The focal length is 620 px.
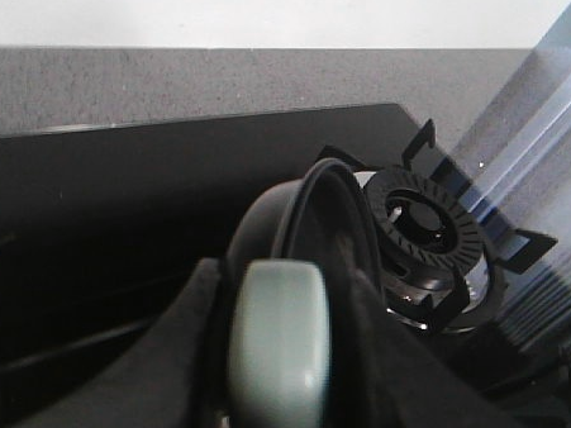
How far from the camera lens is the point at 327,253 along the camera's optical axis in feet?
0.707

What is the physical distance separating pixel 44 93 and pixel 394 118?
37.5cm

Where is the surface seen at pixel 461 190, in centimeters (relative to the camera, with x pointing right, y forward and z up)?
(18.4, 65.1, 2.5)

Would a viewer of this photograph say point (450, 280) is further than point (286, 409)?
Yes

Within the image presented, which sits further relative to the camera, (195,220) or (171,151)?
(171,151)

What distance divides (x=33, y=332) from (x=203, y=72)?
1.086 feet

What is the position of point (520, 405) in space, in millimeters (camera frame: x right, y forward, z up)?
(122, 332, -99)

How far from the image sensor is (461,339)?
19.33 inches

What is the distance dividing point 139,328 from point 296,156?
0.820ft

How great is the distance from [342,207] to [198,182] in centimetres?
29.4

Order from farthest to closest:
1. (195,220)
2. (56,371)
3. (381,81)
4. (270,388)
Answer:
(381,81), (195,220), (56,371), (270,388)

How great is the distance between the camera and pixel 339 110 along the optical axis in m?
0.662

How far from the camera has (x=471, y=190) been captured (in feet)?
2.166

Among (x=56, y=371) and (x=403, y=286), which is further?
(x=403, y=286)

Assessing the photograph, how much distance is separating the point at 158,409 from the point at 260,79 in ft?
1.953

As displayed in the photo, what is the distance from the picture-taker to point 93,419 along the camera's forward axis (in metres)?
0.068

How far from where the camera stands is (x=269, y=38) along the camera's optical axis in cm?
66.6

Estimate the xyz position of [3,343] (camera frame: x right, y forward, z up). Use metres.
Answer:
(-0.152, 0.344, -0.069)

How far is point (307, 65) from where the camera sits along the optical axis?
2.307 ft

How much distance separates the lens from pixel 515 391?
33.2 cm

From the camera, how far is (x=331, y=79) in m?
0.706

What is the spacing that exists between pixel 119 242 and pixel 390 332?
13.81 inches

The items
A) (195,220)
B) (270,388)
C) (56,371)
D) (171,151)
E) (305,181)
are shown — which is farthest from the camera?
(171,151)
